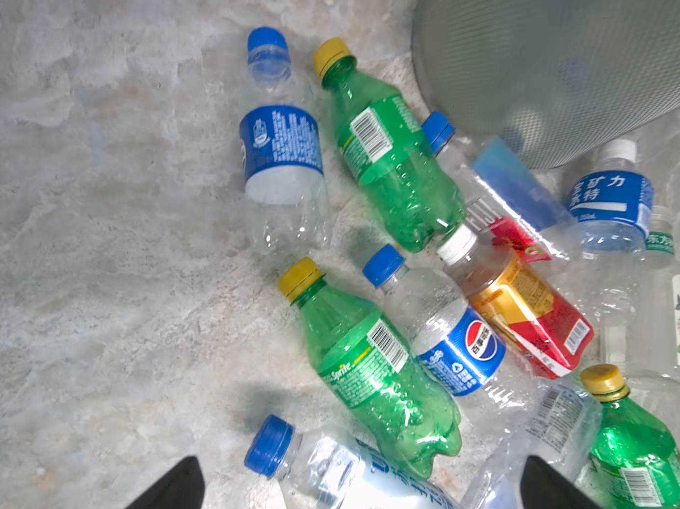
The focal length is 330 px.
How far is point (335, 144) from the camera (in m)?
0.283
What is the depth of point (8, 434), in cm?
20.6
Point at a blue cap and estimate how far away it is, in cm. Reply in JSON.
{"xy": [275, 434], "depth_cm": 20.7}
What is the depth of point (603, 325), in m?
0.320
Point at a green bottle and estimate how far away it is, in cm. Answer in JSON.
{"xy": [357, 352], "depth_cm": 20.7}
